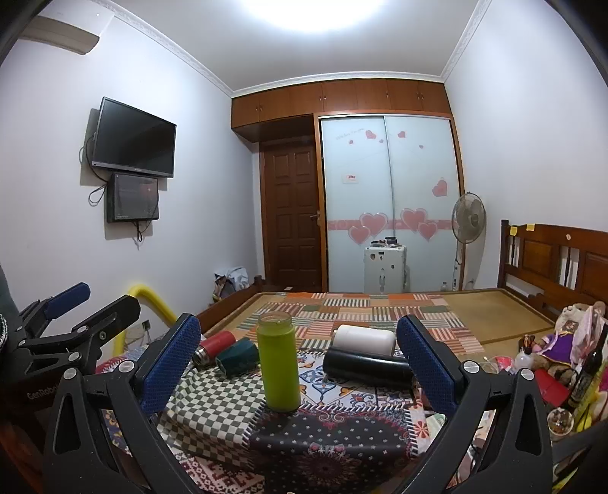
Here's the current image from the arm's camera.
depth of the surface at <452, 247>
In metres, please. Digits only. 2.07
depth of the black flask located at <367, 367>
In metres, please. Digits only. 0.40
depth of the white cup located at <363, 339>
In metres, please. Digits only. 0.47
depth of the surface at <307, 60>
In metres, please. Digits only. 1.79
